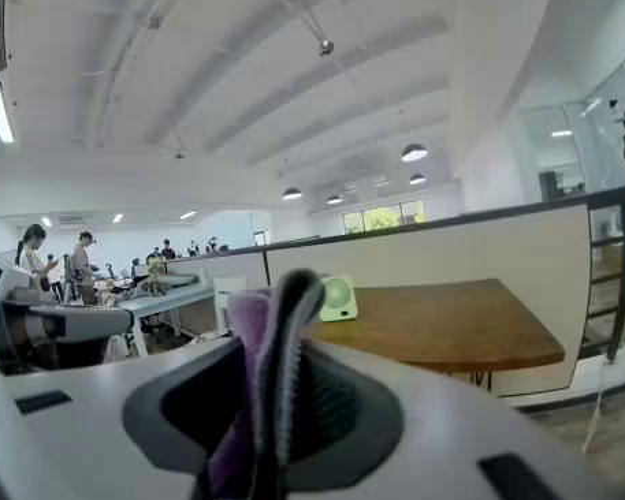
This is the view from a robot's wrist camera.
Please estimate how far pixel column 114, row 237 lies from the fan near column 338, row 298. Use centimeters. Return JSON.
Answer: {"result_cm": 564.0}
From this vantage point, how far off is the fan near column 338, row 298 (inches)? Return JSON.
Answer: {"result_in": 29.8}
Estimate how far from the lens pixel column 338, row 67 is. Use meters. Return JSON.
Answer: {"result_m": 2.794}
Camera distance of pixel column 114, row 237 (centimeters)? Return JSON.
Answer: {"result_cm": 358.6}
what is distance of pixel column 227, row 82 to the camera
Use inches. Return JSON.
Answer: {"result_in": 100.9}
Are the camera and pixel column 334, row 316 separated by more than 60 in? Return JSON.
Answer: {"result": false}
